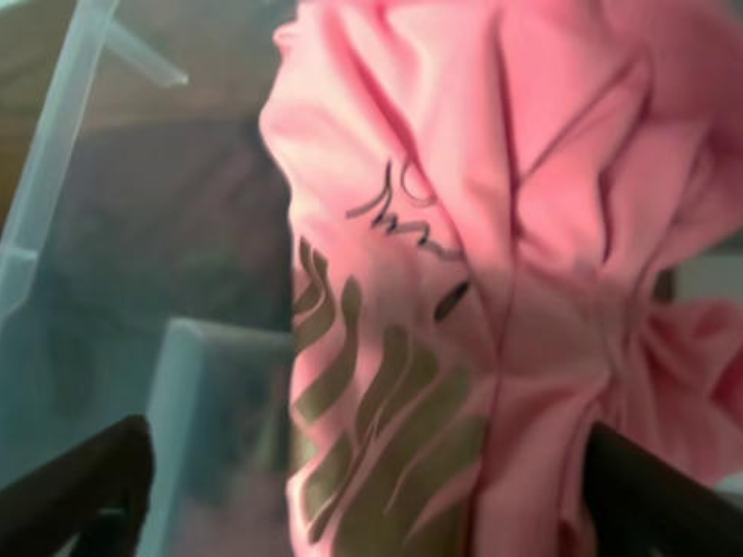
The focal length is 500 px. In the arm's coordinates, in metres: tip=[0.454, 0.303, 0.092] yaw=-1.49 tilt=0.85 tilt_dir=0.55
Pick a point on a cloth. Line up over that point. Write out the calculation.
Cloth: at (528, 144)
Going straight down, the gripper lands at: (367, 460)
Offset right in the picture ≈ 0.035 m
Offset up in the picture ≈ 0.061 m
Picture right, in the arm's axes = (cos(yaw), sin(yaw)) = (cos(-1.49), sin(-1.49)) = (0.081, -0.997)
Picture up, in the arm's axes = (-sin(yaw), cos(yaw)) = (0.997, 0.081)
Move = offset right × picture right + offset up × picture up = 0.035 × (0.081, -0.997) + 0.061 × (0.997, 0.081) = (0.064, -0.030) m
Goal = tip + move = (0.454, 0.303) + (0.064, -0.030) = (0.518, 0.273) m
Length of the move = √(0.064² + (-0.030)²) = 0.071 m
Lined up to begin with (within 0.02 m)? 0.071 ≥ 0.02, so no
